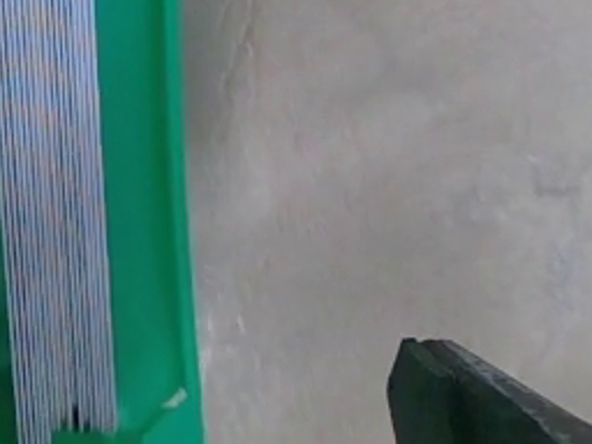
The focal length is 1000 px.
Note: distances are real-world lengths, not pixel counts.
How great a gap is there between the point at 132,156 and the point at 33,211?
1.00 inches

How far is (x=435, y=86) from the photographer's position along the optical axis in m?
0.226

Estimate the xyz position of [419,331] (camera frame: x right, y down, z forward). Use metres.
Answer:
(0.028, 0.026, 0.239)

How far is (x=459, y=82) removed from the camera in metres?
0.227

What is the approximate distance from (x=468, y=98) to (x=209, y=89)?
6.0cm

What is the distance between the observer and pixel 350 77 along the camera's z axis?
8.60 inches

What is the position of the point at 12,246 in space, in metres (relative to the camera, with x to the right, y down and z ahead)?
(-0.043, 0.004, 0.146)

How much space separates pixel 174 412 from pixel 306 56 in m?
0.082

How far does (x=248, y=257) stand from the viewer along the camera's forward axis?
220 mm

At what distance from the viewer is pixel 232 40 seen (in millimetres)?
208

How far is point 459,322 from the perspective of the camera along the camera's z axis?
242 millimetres

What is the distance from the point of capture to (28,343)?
151 mm

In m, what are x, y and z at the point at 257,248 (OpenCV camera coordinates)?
(-0.009, 0.006, 0.220)

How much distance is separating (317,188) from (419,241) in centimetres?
2.8

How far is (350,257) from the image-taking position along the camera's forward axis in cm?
22.8

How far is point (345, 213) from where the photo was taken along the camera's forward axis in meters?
0.226

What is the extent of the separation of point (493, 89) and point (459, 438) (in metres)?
0.124
